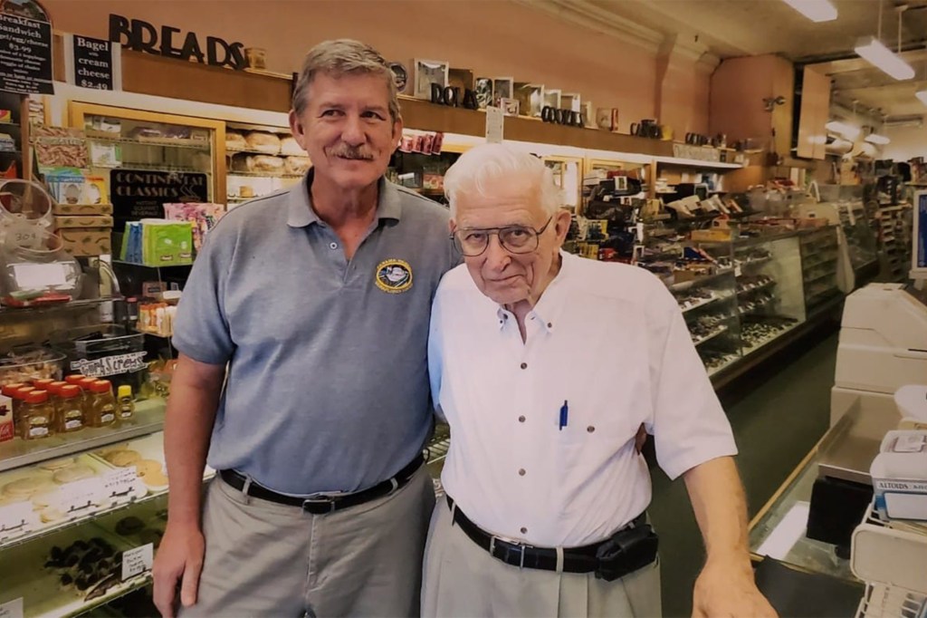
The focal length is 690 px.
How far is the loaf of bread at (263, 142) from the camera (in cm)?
490.2
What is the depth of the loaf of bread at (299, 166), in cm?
517.2
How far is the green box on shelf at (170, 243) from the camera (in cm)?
289.6
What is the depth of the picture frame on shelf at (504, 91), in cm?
665.6
